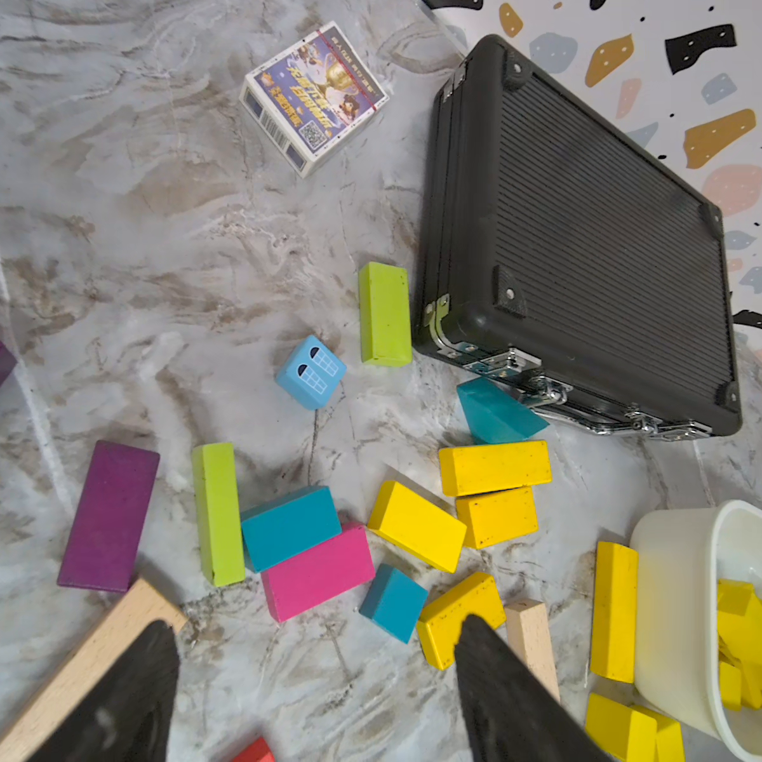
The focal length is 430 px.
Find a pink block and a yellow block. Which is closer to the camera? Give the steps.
Pink block: pixel (327, 569), depth ≈ 23.0 cm
Yellow block: pixel (411, 522), depth ≈ 25.7 cm
Compare the depths: 23.0 < 25.7
Answer: pink block
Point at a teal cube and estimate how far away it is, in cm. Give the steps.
Position in the image: (395, 601)
Edge pixels: (369, 590), (419, 615)
Size in pixels = √((419 - 369)² + (615 - 590)²) = 56 px
Real size ≈ 3.2 cm
Distance = focal length · real size / size in pixels = 430 · 3.2 / 56 = 24.6 cm
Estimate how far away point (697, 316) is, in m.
0.348
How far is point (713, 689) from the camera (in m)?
0.273
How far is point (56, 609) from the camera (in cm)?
18.9
